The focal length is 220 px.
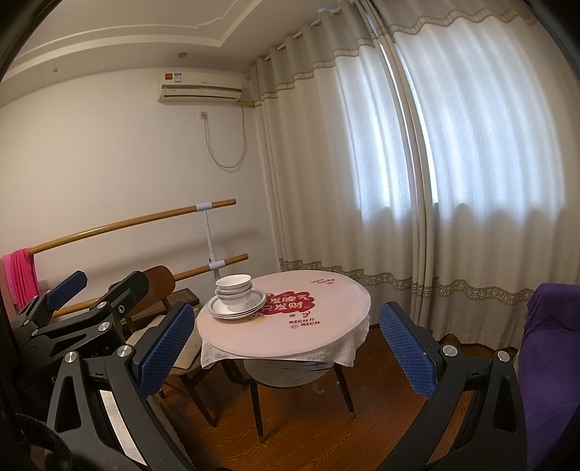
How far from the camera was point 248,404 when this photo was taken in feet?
3.471

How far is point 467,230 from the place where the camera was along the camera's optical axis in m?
0.938

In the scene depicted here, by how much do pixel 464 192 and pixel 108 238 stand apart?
2.461m

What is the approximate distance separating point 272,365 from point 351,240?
108.8 cm

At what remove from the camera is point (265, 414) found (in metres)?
0.947

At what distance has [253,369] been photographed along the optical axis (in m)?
0.724

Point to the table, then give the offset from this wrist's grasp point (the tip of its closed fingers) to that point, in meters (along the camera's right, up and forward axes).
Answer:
[290,337], offset (0.015, -0.225, 0.421)

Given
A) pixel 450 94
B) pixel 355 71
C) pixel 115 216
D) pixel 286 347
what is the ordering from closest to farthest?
pixel 286 347, pixel 450 94, pixel 355 71, pixel 115 216

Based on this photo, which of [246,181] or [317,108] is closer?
[317,108]

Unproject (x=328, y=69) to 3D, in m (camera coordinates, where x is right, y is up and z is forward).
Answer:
(0.324, 1.244, 1.280)

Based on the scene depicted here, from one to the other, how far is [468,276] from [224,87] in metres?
2.501

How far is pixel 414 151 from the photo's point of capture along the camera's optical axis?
100.0 centimetres

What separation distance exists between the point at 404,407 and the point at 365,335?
2.399 ft

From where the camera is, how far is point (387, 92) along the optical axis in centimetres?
103.4

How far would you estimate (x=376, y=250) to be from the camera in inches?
55.89

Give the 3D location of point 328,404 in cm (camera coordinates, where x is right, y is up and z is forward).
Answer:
(24.2, -91.1, 96.2)

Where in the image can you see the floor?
(326, 435)

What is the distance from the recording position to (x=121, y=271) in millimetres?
1479

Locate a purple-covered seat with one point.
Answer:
(547, 362)

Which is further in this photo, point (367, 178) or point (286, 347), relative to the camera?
point (367, 178)
